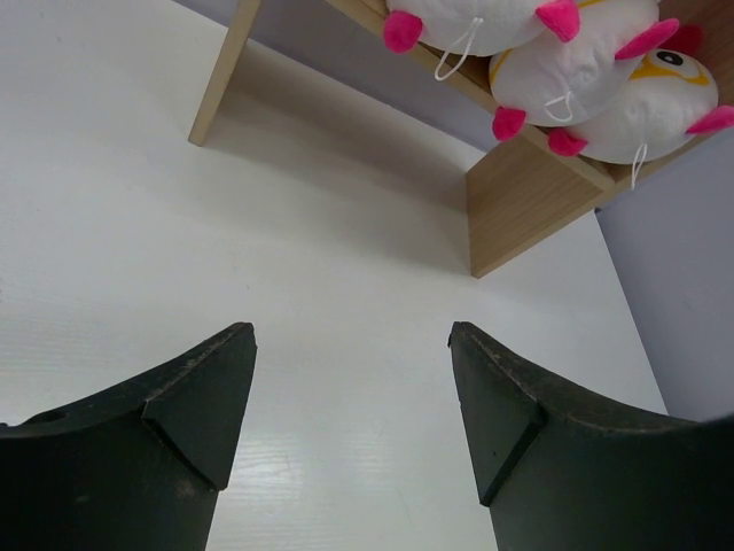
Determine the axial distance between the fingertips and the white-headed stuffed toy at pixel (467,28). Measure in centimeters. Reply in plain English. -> Approx. 23.1 cm.
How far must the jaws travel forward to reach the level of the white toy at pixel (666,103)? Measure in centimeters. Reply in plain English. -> 25.3 cm more.
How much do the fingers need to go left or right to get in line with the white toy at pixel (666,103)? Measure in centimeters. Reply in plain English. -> 24.5 cm right, roughly.
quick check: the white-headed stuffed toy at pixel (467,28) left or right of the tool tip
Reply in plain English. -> For the white-headed stuffed toy at pixel (467,28), it's right.
